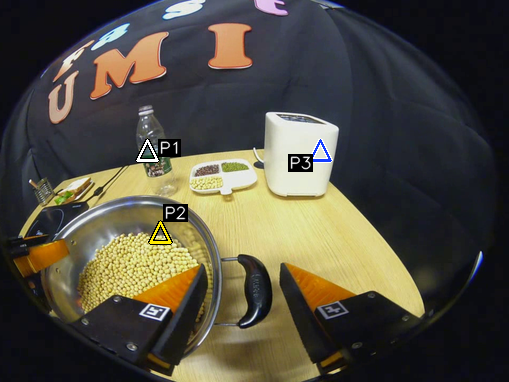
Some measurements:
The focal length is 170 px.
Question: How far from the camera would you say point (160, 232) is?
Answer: Roughly 222 mm.

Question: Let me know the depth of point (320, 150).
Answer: Roughly 273 mm.

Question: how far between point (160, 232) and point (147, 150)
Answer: Roughly 182 mm.

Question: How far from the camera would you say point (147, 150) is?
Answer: Roughly 275 mm.

